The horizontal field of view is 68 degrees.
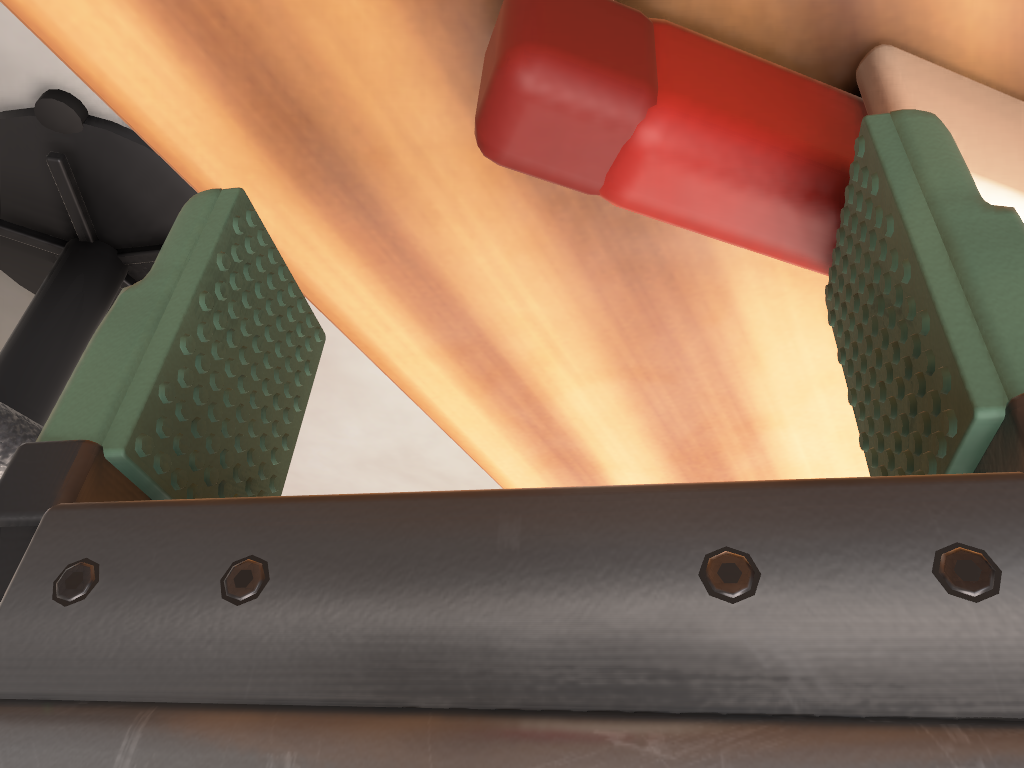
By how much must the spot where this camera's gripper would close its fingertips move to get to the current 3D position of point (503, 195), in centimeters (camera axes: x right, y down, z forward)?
(-0.8, -1.7, 3.6)

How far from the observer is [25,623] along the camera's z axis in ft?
0.232

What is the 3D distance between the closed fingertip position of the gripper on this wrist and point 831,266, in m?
0.050

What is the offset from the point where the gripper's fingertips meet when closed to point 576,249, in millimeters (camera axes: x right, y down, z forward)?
(9, -8, 47)

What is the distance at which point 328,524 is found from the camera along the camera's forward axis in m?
0.071

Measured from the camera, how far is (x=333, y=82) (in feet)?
0.478

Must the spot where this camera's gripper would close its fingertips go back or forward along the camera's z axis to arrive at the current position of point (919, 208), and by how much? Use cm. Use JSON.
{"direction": "back", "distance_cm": 3.7}

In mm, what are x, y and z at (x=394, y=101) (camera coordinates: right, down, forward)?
(-23, -56, 148)

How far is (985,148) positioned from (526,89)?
0.076 meters

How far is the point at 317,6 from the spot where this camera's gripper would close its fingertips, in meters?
0.060

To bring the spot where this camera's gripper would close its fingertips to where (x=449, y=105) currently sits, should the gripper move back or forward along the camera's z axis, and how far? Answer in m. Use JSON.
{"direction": "forward", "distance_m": 0.019}

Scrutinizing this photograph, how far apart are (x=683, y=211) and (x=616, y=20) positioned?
32mm

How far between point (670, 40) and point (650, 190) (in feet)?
0.083

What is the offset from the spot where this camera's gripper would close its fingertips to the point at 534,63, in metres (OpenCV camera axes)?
(-0.003, -0.022, -0.021)

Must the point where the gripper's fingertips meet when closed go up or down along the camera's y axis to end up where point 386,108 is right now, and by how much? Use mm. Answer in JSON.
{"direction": "up", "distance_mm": 31}

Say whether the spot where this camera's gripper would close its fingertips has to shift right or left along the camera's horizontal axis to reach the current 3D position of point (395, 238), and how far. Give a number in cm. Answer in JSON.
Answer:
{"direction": "left", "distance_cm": 3.3}

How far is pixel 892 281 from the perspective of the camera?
0.097m

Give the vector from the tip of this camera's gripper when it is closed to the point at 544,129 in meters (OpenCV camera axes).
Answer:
(-0.001, -0.015, -0.014)

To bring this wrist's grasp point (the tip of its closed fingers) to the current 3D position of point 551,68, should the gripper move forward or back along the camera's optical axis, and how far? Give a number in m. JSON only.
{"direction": "back", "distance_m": 0.020}

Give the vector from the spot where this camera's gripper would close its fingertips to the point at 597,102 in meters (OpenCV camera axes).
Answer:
(0.007, -0.018, -0.018)
